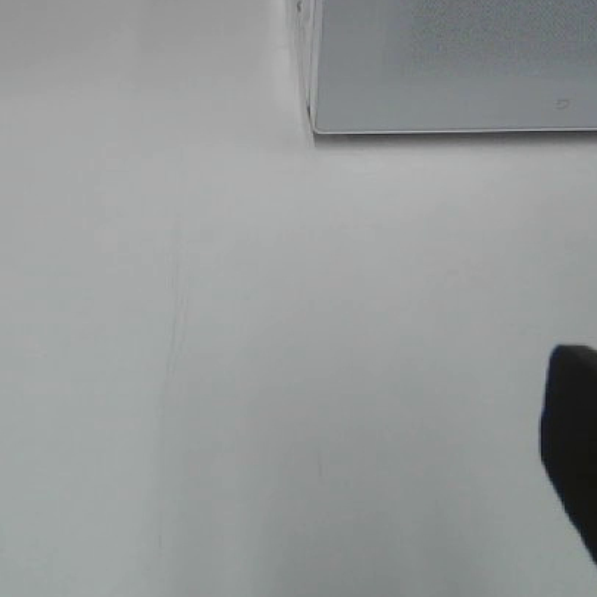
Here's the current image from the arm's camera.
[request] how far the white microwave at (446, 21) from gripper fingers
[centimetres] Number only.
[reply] 41.1
